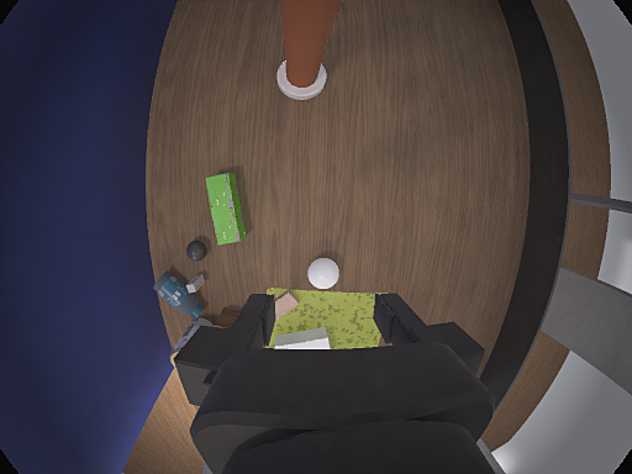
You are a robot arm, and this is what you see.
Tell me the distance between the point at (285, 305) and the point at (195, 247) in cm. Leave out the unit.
20.2
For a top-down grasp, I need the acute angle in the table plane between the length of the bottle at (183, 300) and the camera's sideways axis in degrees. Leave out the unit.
44
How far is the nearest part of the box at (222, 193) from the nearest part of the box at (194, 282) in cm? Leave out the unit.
9.0
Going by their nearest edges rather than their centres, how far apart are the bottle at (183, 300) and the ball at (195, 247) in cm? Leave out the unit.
6.0
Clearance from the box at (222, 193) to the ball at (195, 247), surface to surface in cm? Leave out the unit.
3.7
